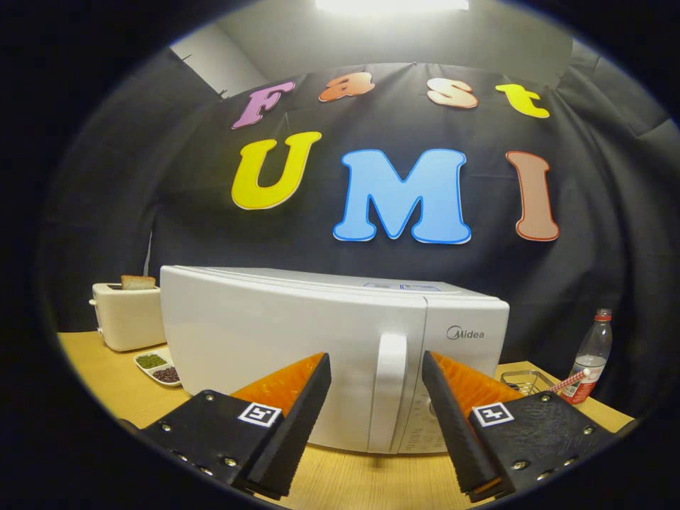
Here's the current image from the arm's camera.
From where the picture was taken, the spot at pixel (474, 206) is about 46 centimeters away.
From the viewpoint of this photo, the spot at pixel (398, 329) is 16 centimeters away.
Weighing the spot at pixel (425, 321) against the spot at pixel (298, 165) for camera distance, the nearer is the spot at pixel (425, 321).
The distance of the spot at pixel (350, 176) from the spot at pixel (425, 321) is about 51 centimeters.
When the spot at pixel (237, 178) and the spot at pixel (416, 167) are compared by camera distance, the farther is the spot at pixel (237, 178).
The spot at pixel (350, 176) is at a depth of 57 centimeters.
